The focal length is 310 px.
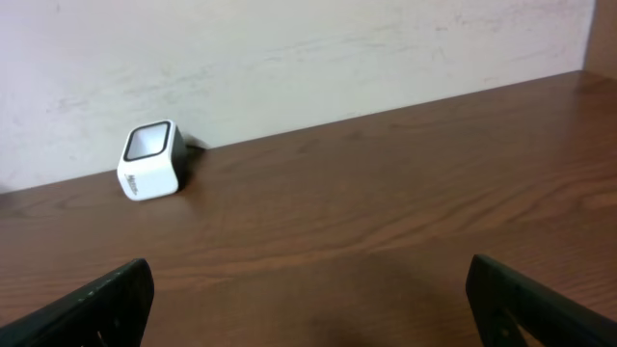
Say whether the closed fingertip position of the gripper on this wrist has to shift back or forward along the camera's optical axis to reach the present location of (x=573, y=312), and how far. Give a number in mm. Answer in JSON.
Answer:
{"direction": "back", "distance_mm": 33}

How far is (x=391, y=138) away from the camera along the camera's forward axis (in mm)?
516

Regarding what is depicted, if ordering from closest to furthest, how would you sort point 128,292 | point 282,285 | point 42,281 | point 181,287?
point 128,292 < point 282,285 < point 181,287 < point 42,281

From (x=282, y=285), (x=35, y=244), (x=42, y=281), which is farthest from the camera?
(x=35, y=244)

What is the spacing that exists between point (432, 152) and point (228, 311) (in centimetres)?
34.5

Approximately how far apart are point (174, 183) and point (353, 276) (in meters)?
0.322

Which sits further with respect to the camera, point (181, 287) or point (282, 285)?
point (181, 287)

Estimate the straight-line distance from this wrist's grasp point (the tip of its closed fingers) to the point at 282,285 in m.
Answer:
0.226

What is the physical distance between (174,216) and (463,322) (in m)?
0.375

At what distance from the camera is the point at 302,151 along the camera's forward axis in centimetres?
53.9

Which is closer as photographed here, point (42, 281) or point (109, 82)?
point (42, 281)

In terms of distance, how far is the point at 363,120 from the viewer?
598 mm

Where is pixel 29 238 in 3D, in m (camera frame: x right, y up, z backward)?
(-0.424, -0.102, -0.475)

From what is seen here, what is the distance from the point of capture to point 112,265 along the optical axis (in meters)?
0.381

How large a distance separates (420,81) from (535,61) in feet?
0.725

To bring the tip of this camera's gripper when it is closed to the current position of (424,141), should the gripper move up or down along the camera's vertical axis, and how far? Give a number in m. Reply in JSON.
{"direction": "up", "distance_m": 0.083}

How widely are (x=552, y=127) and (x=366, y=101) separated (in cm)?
29.3

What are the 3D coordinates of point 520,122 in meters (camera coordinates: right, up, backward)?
(0.331, 0.076, -0.478)

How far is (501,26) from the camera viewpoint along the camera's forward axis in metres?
0.551

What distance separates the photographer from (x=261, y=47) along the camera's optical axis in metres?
0.538

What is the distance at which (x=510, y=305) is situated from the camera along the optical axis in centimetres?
7.6

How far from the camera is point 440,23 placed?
542 mm

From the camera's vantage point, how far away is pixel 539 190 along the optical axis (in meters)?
0.348

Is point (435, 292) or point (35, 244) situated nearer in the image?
point (435, 292)

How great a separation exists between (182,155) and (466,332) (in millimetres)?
480

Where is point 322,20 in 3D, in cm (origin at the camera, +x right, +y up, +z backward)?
(2.8, 25.5, -52.5)

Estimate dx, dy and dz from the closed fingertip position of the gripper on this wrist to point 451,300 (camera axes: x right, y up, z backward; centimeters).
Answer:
(12.2, -7.2, -16.4)
